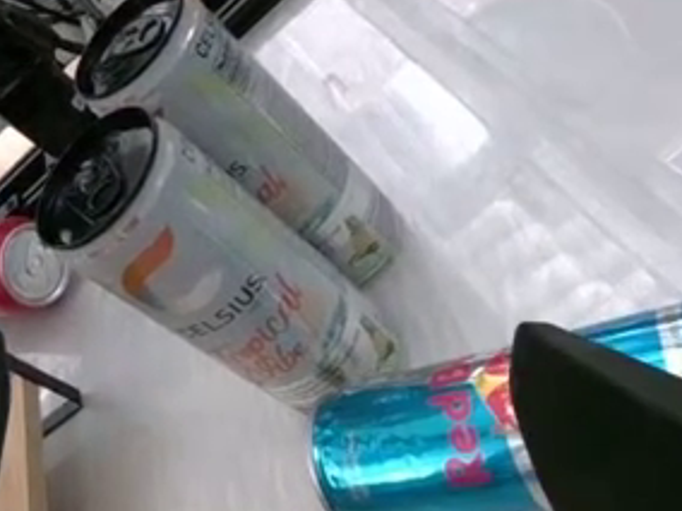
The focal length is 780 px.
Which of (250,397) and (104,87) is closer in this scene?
(104,87)

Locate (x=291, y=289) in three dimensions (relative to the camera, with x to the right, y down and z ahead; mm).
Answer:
(-18, 12, 278)

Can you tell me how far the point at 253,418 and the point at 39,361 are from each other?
201 millimetres

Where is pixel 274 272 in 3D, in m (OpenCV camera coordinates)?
(-0.024, 0.006, 0.271)

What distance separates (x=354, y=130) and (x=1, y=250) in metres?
0.228

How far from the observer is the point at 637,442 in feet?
0.302

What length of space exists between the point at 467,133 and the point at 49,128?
29.1 centimetres

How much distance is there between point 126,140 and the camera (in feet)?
0.780

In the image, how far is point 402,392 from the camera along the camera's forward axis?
267 mm

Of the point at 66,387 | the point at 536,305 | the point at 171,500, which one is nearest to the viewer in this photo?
the point at 536,305

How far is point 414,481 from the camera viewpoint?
253mm

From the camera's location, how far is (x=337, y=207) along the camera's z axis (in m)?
0.333

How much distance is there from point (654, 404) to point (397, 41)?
38.7 centimetres

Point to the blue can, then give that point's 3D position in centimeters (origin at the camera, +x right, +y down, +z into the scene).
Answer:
(404, 447), at (1.9, 6.0, 25.5)

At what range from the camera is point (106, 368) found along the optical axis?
0.452m

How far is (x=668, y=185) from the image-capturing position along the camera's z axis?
316mm

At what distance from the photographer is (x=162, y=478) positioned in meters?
0.381

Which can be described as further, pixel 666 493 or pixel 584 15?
pixel 584 15
